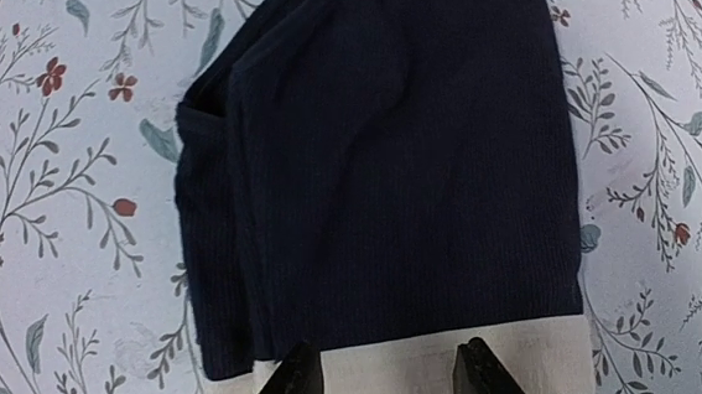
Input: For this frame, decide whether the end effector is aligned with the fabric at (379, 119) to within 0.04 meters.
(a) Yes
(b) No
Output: a
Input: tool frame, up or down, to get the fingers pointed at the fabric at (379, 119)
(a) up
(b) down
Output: a
